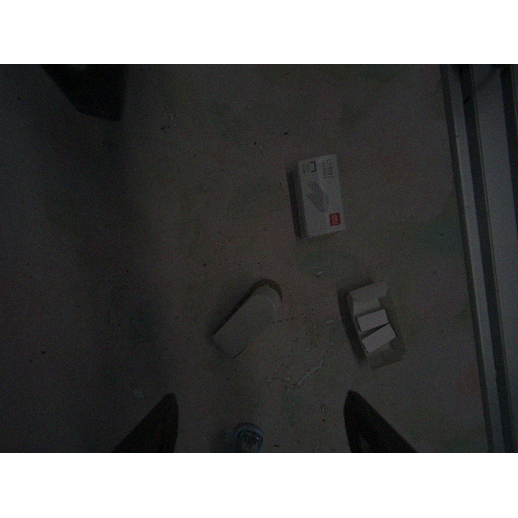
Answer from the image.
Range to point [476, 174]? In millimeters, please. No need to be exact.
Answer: 184 mm
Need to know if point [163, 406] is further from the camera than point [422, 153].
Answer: no
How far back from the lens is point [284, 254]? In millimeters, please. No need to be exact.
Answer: 190 mm
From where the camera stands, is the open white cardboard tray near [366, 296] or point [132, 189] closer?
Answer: the open white cardboard tray near [366, 296]
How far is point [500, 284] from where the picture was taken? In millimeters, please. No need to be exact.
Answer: 183 mm
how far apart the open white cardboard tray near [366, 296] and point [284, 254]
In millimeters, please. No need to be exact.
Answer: 72 mm
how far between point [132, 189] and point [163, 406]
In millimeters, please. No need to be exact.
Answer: 175 mm
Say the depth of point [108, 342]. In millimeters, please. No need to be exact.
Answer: 198 mm
